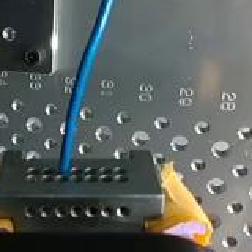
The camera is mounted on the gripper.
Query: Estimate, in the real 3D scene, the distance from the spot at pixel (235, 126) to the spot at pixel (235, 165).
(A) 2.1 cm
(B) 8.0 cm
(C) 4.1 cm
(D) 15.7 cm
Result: A
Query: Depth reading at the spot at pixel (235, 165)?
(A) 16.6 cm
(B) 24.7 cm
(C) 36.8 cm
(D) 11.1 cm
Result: B
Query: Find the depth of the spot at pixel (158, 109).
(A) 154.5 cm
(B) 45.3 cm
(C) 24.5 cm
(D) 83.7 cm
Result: C
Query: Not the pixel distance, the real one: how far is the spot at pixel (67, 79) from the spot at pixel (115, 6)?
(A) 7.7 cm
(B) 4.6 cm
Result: B
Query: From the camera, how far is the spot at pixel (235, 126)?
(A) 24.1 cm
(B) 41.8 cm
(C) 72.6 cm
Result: A
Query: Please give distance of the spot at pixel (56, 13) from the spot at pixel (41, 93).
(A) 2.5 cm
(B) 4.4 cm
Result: B
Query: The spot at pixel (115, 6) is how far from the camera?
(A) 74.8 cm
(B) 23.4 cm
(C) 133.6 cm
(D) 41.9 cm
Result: B
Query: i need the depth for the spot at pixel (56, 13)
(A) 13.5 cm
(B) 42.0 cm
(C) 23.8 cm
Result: C
